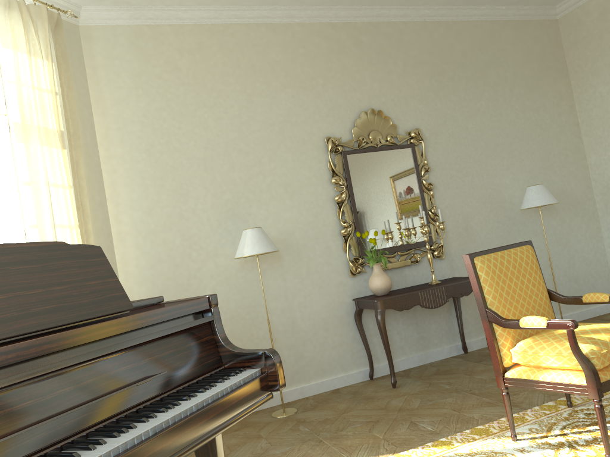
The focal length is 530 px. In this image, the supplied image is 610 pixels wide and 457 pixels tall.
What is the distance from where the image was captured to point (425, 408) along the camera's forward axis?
385 centimetres

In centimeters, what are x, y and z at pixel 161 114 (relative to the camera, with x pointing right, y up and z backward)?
(-125, 99, -460)

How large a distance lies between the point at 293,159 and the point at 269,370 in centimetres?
317

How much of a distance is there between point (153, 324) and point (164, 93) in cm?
326

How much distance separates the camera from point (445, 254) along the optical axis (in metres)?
5.40

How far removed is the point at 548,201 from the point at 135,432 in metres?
4.91

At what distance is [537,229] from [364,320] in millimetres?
2333

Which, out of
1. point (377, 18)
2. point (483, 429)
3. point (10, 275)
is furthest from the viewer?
point (377, 18)

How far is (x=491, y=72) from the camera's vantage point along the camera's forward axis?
5.86m

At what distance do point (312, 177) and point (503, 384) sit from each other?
266 centimetres

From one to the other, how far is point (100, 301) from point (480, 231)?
15.1 ft

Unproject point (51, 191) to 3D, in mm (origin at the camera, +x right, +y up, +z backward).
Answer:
(-1771, 260, -3691)

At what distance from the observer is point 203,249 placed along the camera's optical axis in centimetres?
459

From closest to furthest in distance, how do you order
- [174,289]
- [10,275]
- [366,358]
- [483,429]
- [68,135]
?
[10,275] → [483,429] → [68,135] → [174,289] → [366,358]

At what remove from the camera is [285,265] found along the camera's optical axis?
4.82 metres

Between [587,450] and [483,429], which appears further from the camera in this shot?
[483,429]

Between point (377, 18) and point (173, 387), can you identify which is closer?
point (173, 387)

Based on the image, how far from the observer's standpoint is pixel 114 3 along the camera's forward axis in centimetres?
441

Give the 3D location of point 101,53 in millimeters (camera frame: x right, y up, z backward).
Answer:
(-1727, 1489, -4485)

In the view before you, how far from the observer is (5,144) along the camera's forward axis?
3.97 meters

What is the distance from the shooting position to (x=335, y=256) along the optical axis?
500 centimetres

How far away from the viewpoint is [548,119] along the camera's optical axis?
607 centimetres

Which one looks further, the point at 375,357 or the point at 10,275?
the point at 375,357
